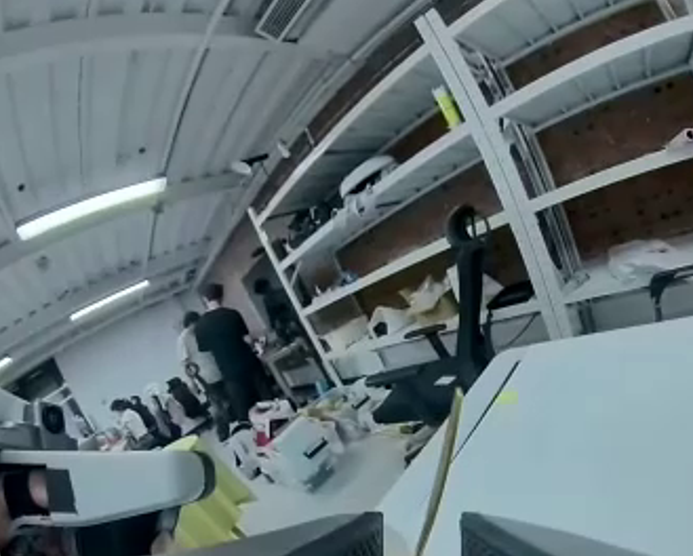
Q: Next, the distance between point (472, 439) and point (331, 102).
1: 9.7ft
2: 4.9ft
3: 2.5ft
A: 1: 9.7ft
Q: Point (508, 236) and point (331, 102): which is further from the camera?
1: point (508, 236)
2: point (331, 102)
A: 2: point (331, 102)
Q: Of point (325, 346) and point (540, 304), which one is farther from the camera?
1: point (325, 346)
2: point (540, 304)
A: 1: point (325, 346)
Q: how far away is point (641, 413) from the camera in this shot
1: 0.6ft
2: 0.9ft
A: 1: 0.6ft
Q: When you look at this picture and think about how far things are from the camera, which would you say is nearer, point (590, 342) or point (472, 439)?
1: point (472, 439)
2: point (590, 342)
A: 1: point (472, 439)
Q: Tell me how far it is between point (508, 236) and point (325, 346).
1: 1.5ft
2: 5.9ft
3: 11.7ft
4: 3.0ft
A: 2: 5.9ft
